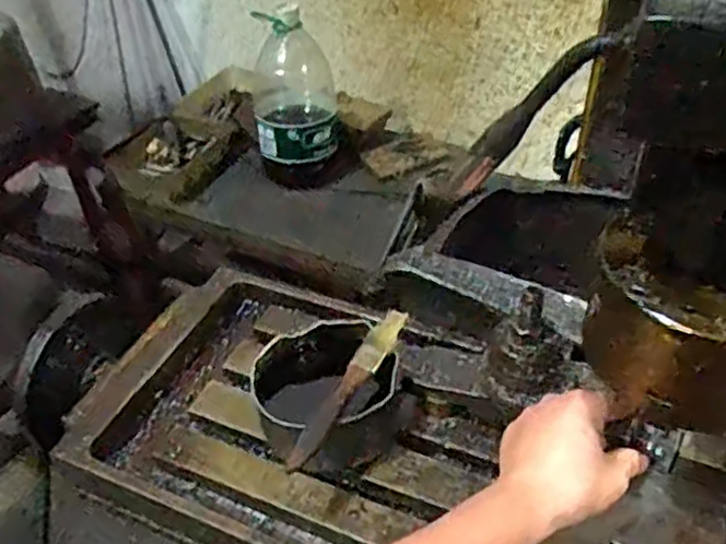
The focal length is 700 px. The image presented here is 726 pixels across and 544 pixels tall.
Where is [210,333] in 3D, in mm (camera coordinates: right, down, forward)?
(-142, 58, 655)

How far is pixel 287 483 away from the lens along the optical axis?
20.05 inches

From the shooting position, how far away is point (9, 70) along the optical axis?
1.336m

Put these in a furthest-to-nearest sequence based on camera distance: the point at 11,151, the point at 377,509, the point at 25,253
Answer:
the point at 25,253
the point at 11,151
the point at 377,509

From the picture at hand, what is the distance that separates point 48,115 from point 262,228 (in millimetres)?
499

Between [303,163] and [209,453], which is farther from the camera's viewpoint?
[303,163]

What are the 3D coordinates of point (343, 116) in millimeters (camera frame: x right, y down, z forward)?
(-42, -345, 1559)

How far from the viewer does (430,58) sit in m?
1.735

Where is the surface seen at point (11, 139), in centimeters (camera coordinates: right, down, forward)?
(-71.3, -26.9, 142.6)

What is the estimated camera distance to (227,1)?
1.946m

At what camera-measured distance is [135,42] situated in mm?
2049

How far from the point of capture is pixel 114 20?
201.1 centimetres

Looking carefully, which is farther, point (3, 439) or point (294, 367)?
point (3, 439)

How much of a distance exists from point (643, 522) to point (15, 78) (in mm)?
1362

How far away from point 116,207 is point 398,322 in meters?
1.280

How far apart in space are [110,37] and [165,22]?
16.1 centimetres

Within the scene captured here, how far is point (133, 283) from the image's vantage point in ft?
5.827

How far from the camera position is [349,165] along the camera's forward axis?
1.569m

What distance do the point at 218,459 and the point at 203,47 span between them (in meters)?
1.812

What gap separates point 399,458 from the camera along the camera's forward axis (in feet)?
1.719

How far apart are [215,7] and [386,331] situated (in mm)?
1725

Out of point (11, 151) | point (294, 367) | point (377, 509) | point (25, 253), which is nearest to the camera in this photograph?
point (377, 509)
